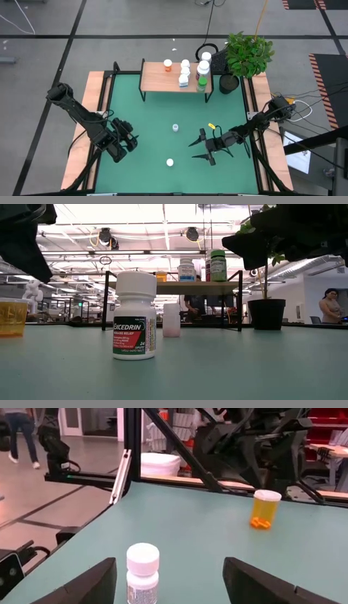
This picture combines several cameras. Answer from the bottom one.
Along the hand's up/down axis, how far is the white bottle at (142, 577) from the gripper's pointing line?
Options: 0.075 metres up | 0.075 metres down
0.075 metres down
Can you see if the orange bottle at (266, 510) is left of the fingertips?
Options: No | Yes
No
How far is the white bottle at (142, 577) laterally from where the fingertips are?
0.016 metres to the left.
What's the forward offset of the orange bottle at (266, 510) from the fingertips along the tool axis?
Options: 0.304 metres | 0.429 metres
0.304 metres
After going 0.2 metres forward, am I still short of the white bottle at (142, 577)?
Options: Yes | No
No
